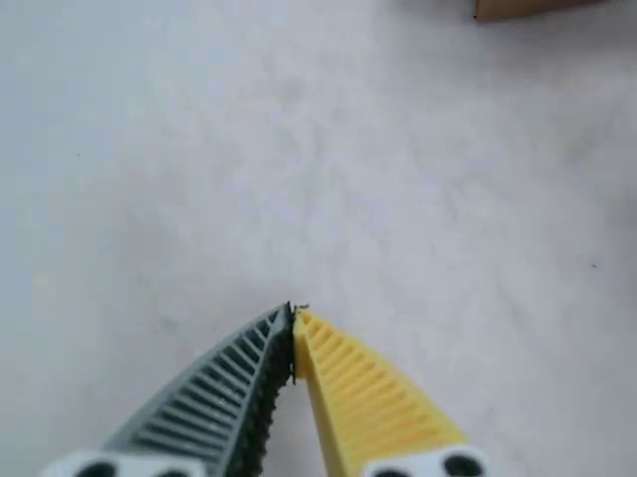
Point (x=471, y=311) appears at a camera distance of 14 cm.
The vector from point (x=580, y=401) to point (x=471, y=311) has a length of 4 cm.
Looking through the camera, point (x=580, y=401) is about 13 cm away.
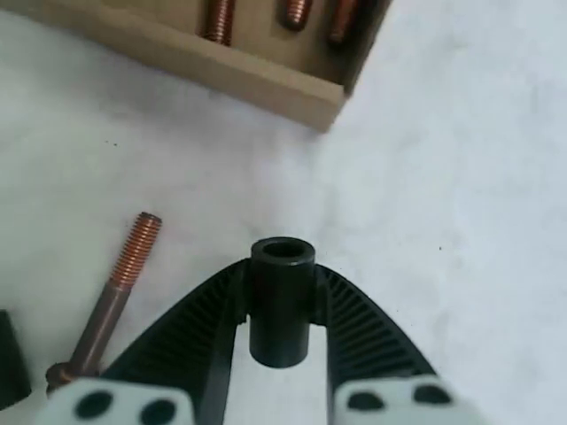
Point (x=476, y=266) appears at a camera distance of 16 cm.
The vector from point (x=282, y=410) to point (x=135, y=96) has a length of 14 cm.
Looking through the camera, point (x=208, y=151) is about 16 cm away.
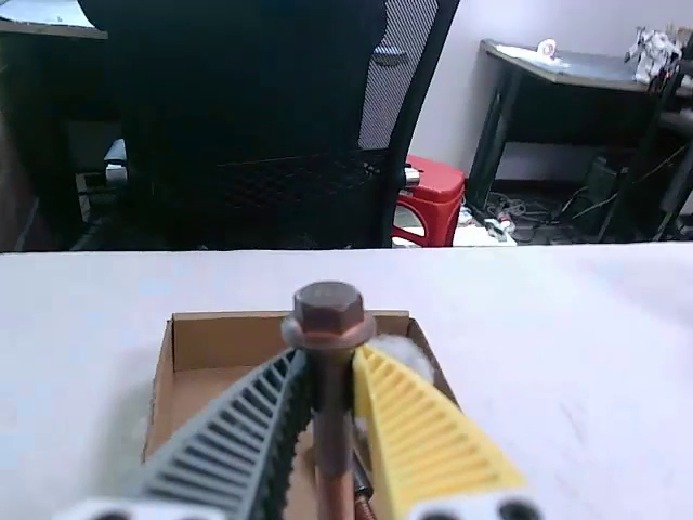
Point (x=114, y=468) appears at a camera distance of 25 cm.
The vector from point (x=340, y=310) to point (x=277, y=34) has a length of 59 cm.
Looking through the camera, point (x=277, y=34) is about 61 cm away.
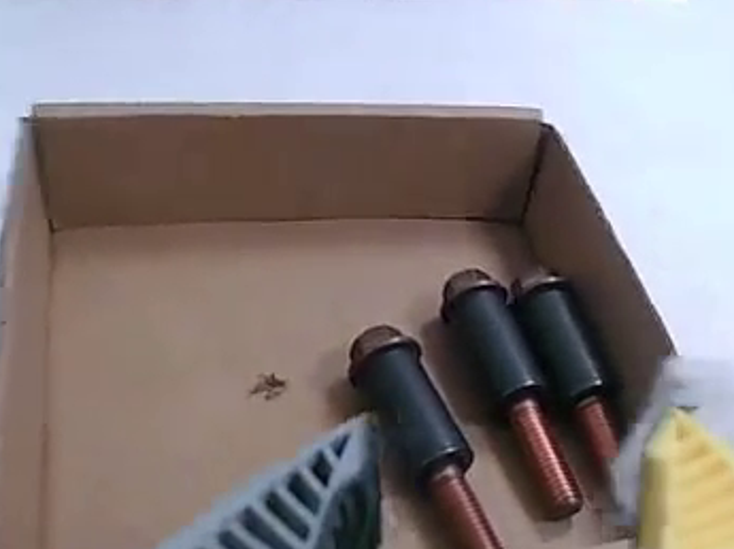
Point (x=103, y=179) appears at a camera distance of 28 cm.
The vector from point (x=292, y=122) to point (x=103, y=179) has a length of 6 cm.
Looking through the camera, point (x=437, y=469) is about 23 cm away.
